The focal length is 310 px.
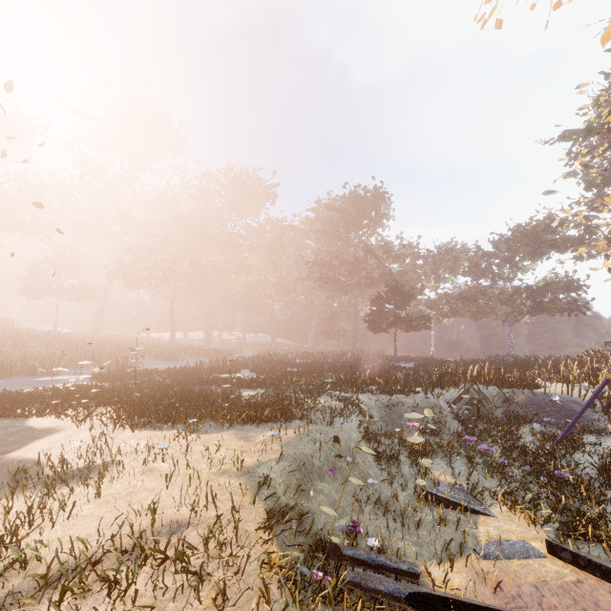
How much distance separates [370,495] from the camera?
6785mm

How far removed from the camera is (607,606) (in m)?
3.96

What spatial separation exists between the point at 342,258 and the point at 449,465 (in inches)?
1460

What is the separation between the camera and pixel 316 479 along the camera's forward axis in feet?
21.7

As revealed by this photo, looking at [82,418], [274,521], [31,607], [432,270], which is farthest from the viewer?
[432,270]

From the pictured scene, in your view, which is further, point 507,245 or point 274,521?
point 507,245

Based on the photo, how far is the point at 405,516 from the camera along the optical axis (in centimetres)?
601

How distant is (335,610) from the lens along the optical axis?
3826mm

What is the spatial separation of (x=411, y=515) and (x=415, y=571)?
1.79m

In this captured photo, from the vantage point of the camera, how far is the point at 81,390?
12.0 metres

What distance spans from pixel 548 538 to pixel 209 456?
644cm

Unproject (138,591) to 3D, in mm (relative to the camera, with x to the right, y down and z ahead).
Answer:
(-1871, 3212, 3432)

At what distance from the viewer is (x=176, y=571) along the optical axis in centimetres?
357

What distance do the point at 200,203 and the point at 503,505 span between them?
187ft

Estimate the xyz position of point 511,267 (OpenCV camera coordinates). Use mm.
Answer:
(28432, -5211, 42219)

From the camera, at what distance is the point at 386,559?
405 cm

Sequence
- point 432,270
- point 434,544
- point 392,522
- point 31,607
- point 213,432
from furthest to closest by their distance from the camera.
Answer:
point 432,270, point 213,432, point 392,522, point 434,544, point 31,607

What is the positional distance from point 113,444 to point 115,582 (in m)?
5.04

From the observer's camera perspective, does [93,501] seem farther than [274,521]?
Yes

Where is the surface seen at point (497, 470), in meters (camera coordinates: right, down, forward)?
(4.91, 4.20, 7.80)

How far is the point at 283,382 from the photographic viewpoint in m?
15.5

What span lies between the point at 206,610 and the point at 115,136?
62016mm
